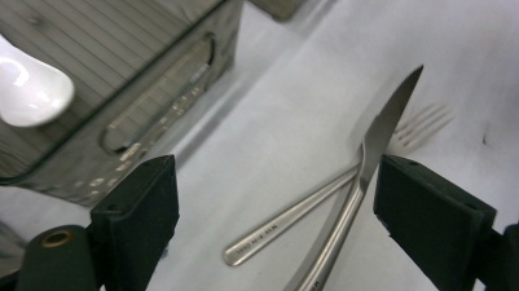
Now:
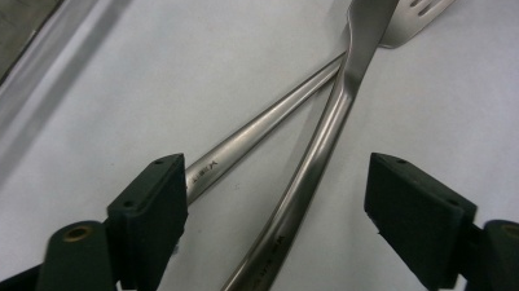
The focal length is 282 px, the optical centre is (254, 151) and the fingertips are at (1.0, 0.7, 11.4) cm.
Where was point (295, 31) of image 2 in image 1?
[328, 146]
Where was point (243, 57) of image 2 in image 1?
[295, 159]
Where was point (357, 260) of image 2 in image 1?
out of view
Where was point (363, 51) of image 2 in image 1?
[371, 163]
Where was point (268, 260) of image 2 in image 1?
out of view
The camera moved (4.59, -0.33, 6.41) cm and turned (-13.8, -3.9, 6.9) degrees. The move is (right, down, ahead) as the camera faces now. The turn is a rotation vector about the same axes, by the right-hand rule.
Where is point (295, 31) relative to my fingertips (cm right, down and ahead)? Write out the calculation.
In image 1: (328, 146)
Lens distortion: small
With the camera's turn undone = (328, 146) rotated by (13.8, 3.9, -6.9) degrees = (347, 65)
Shift in x = 347 - 295 = 52 px
Pixels from centre = 347 - 254 = 93 px
Depth = (focal length * move right - pixels from centre * move ahead) / shift = (282 * 4.59 - 93 * 6.41) / 52 = (1294.38 - 596.13) / 52 = 698.25 / 52 = 13.4 cm
Right of the camera = (x - centre x) * depth / focal length = (295 - 254) * 13.4 / 282 = 1.9 cm
Down from the camera = (y - centre y) * depth / focal length = (31 - 151) * 13.4 / 282 = -5.7 cm
From the fingertips = (right, down, depth) - fingertips = (1.9, -5.7, 13.4) - (1.0, 0.7, 11.4) = (0.9, -6.4, 2.0) cm
Between the fingers? no
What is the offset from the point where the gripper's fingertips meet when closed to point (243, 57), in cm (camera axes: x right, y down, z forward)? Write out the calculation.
In image 1: (295, 159)
Lens distortion: small
With the camera's turn undone = (295, 159) rotated by (13.8, 3.9, -6.9) degrees = (313, 84)
Shift in x = 313 - 243 = 70 px
Pixels from centre = 313 - 254 = 59 px
Depth = (focal length * move right - pixels from centre * move ahead) / shift = (282 * 4.59 - 59 * 6.41) / 70 = (1294.38 - 378.19) / 70 = 916.19 / 70 = 13.1 cm
Right of the camera = (x - centre x) * depth / focal length = (243 - 254) * 13.1 / 282 = -0.5 cm
Down from the camera = (y - centre y) * depth / focal length = (57 - 151) * 13.1 / 282 = -4.4 cm
From the fingertips = (right, down, depth) - fingertips = (-0.5, -4.4, 13.1) - (1.0, 0.7, 11.4) = (-1.5, -5.1, 1.7) cm
Between the fingers? no
